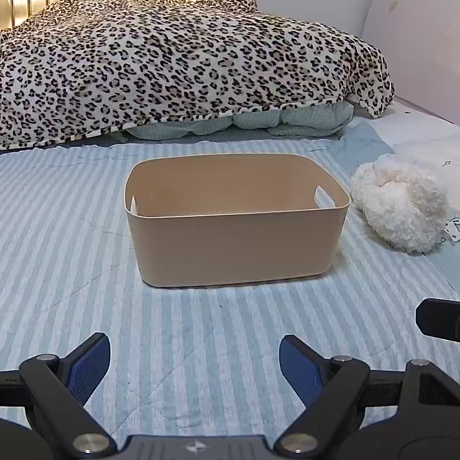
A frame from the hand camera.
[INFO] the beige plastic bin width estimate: 11 inches.
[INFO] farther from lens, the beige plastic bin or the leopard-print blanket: The leopard-print blanket.
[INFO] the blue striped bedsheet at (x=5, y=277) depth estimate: 18 inches.
